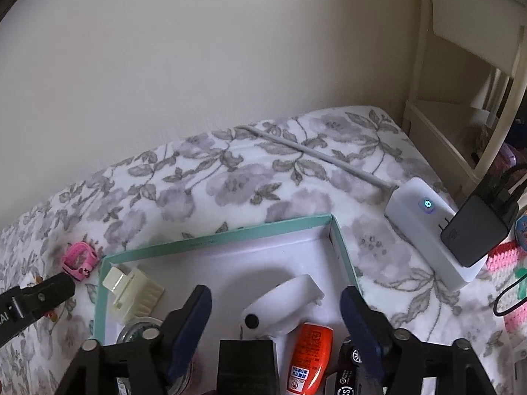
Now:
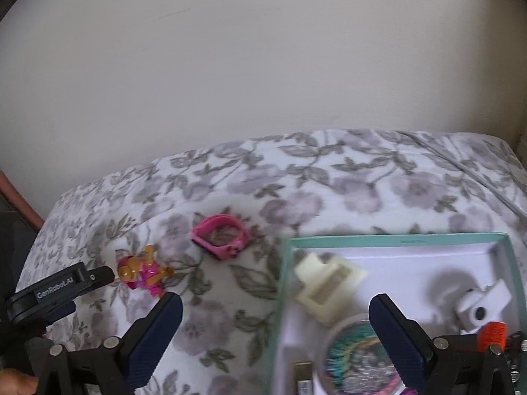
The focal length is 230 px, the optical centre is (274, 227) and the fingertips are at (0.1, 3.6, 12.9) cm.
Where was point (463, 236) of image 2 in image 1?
[268, 227]
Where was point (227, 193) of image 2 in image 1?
[87, 221]
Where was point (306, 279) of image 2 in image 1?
[113, 289]
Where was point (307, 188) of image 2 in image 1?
[136, 206]
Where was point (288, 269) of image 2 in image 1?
[101, 283]
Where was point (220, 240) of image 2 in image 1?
[80, 264]
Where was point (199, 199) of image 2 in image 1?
[71, 230]
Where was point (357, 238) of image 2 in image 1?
[149, 250]
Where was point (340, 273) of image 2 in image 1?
[133, 282]
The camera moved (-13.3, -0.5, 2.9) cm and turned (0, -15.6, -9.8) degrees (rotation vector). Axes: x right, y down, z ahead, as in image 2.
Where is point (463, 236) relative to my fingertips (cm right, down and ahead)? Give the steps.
In image 1: (268, 227)
Lens distortion: too large to triangulate
Depth by eye ≈ 15.8 cm
Right of the camera ≈ 17.4 cm
Down from the camera ≈ 0.8 cm
Offset = (right, down, depth) - fingertips = (17.4, 0.8, 15.8) - (0.1, 3.6, 12.9) = (17.3, -2.8, 2.9) cm
Between the fingers? no
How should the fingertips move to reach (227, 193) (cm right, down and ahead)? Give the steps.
In image 1: (87, 221)
Lens distortion: too large to triangulate
Depth by eye ≈ 29.2 cm
Right of the camera ≈ -6.1 cm
Down from the camera ≈ -4.5 cm
Offset = (right, down, depth) - fingertips = (-6.1, -4.5, 29.2) - (0.1, 3.6, 12.9) = (-6.2, -8.1, 16.3) cm
Between the fingers? no
